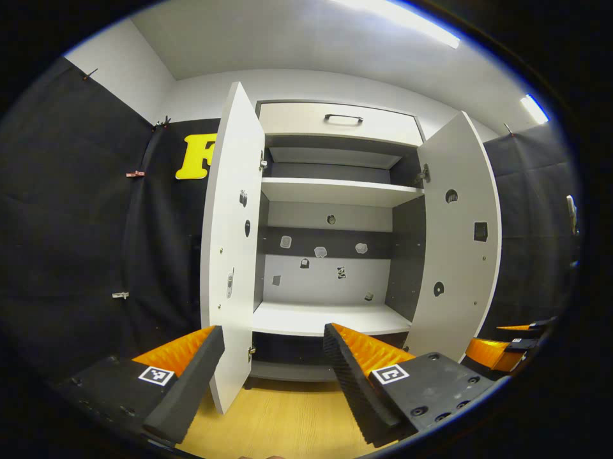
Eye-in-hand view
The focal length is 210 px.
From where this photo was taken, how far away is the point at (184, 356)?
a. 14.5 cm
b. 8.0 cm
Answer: b.
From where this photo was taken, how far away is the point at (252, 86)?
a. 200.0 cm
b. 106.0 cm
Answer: b.
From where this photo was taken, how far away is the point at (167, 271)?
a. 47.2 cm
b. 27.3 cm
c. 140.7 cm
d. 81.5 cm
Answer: d.
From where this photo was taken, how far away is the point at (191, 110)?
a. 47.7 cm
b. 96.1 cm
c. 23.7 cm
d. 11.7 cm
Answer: b.
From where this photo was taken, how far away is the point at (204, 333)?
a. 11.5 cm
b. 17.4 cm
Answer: a.
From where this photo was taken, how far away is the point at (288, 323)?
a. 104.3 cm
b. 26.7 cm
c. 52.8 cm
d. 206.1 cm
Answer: c.
